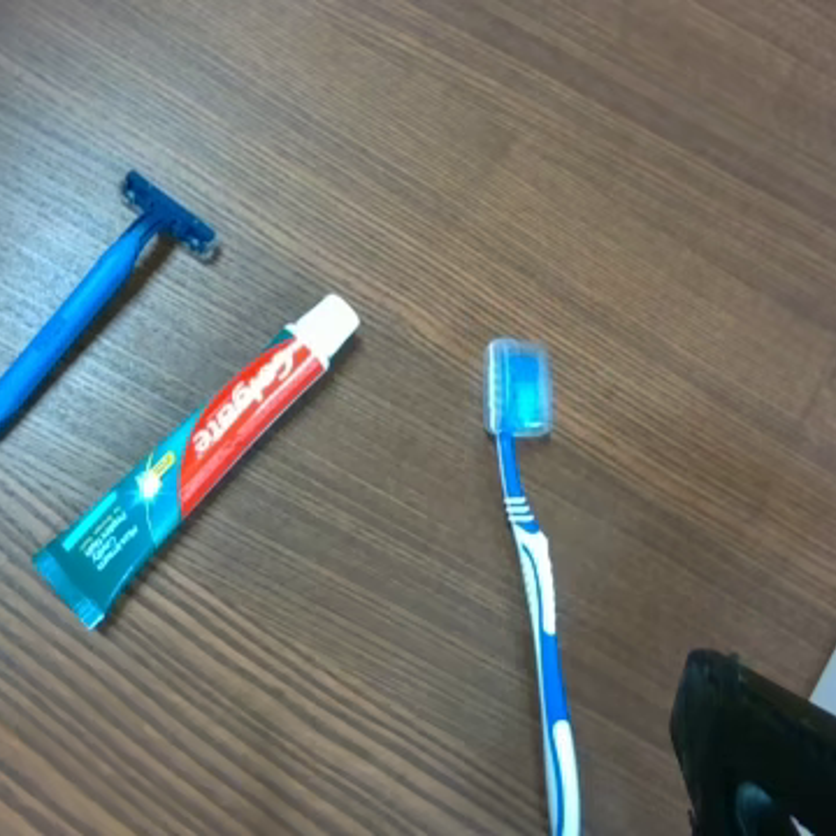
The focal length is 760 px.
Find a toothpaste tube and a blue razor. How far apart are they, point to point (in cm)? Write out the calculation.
Toothpaste tube: pixel (91, 560), depth: about 26.1 cm
Blue razor: pixel (163, 219), depth: about 28.1 cm
Difference across the image: about 12.5 cm
Depth difference = 28.1 - 26.1 = 2.0 cm
Distance = sqrt(difference across the image^2 + depth difference^2) = sqrt(12.5^2 + 2.0^2) = 12.7 cm
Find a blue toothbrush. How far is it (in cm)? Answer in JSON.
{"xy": [519, 391], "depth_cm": 28.4}
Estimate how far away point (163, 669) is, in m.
0.27
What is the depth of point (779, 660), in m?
0.29
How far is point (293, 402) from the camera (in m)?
0.29
